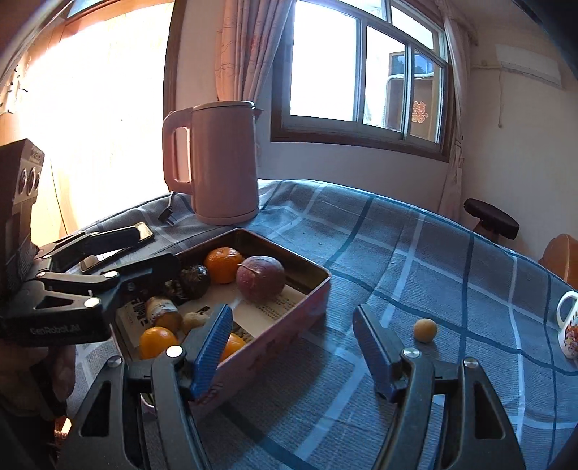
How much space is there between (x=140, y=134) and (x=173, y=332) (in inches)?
43.33

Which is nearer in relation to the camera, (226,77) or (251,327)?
(251,327)

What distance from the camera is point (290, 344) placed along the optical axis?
7.57 inches

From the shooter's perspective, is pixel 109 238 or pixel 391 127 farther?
pixel 391 127

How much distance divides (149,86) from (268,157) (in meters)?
0.766

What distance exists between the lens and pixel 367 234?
359 mm

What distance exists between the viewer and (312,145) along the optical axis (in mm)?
1170

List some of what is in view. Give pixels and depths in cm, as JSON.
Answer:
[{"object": "checked cloth", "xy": [433, 253], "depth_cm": 30.9}, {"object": "small longan", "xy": [425, 329], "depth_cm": 18.7}]

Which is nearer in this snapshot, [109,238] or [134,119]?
[109,238]

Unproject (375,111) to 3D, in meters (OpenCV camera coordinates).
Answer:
(0.618, -1.005, 1.315)

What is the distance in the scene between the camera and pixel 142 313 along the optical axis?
19.9 cm

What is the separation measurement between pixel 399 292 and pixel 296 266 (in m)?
0.141

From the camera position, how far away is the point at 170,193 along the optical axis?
464 millimetres

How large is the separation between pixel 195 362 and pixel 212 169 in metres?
0.362

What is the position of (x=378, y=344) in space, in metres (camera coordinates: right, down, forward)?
(0.036, 0.040, 0.081)

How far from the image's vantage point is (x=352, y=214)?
388 mm

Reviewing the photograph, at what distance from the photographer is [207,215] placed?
0.399 m

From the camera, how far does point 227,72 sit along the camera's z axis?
73.1 cm
